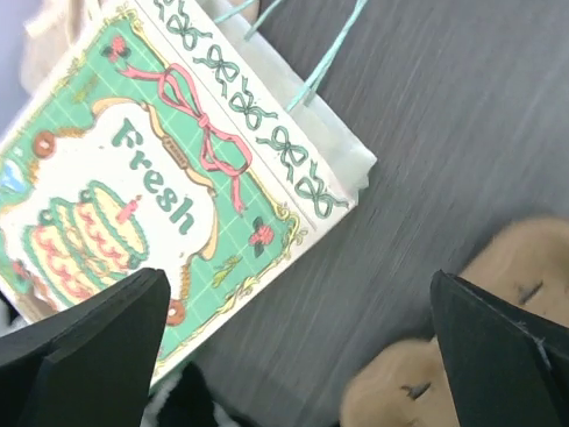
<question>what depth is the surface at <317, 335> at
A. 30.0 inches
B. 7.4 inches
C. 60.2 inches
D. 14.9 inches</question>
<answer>D</answer>
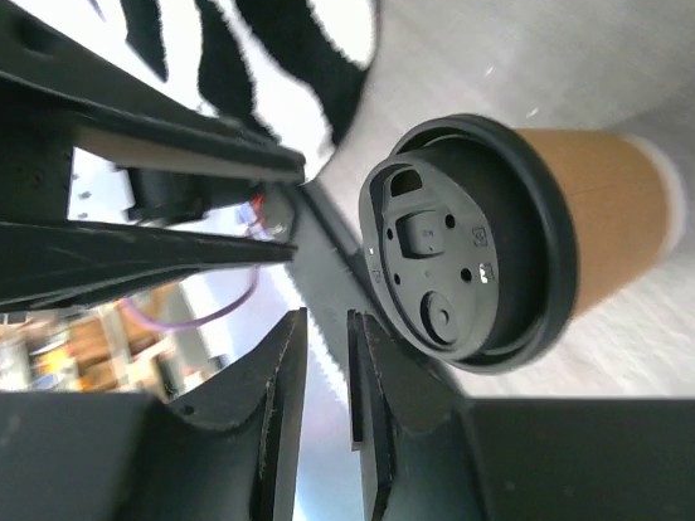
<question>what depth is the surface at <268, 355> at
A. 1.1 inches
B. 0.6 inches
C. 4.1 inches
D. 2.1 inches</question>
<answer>C</answer>
